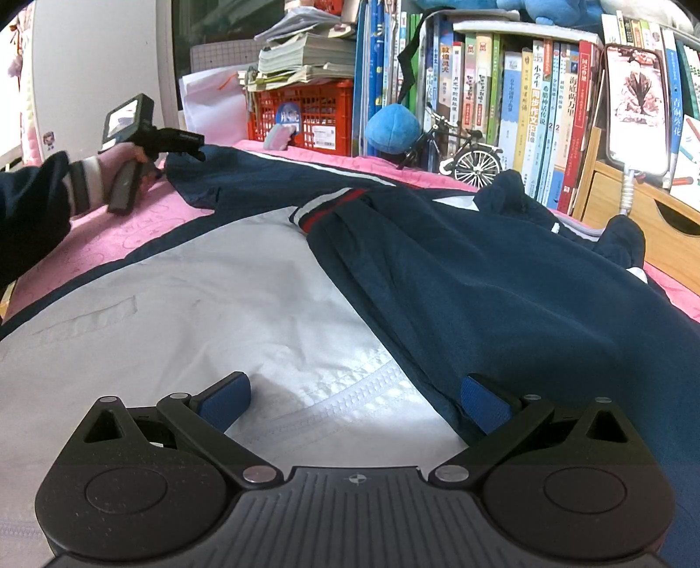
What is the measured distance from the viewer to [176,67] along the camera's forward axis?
0.507m

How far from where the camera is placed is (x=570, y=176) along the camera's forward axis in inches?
11.64

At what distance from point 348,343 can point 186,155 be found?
468mm

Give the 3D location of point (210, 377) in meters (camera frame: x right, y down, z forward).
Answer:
(-0.070, 0.037, 0.141)

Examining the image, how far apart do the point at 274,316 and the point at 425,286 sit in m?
0.084

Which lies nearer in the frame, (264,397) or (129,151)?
(264,397)

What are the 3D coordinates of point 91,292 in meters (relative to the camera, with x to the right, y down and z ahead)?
(-0.204, -0.005, 0.191)

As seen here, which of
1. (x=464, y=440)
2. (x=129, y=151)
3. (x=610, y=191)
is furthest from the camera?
(x=129, y=151)

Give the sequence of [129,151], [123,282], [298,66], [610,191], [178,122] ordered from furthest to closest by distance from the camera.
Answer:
[178,122]
[298,66]
[129,151]
[610,191]
[123,282]

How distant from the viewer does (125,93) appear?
449 mm

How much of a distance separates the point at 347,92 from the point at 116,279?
1.405 ft

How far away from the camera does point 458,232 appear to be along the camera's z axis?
8.53 inches

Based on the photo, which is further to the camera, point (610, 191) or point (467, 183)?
point (467, 183)

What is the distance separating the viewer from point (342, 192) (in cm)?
29.1

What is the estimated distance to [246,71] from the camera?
578 mm

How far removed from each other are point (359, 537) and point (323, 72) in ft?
1.718

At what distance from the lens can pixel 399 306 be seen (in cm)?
17.4

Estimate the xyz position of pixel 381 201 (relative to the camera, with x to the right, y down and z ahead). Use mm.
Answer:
(19, -80, 260)

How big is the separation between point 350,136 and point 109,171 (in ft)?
1.221

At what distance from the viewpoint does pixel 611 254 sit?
20.7 cm

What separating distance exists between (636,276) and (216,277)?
29.4 cm

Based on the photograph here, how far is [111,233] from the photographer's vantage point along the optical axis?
1.021ft

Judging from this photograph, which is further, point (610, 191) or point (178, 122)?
point (178, 122)
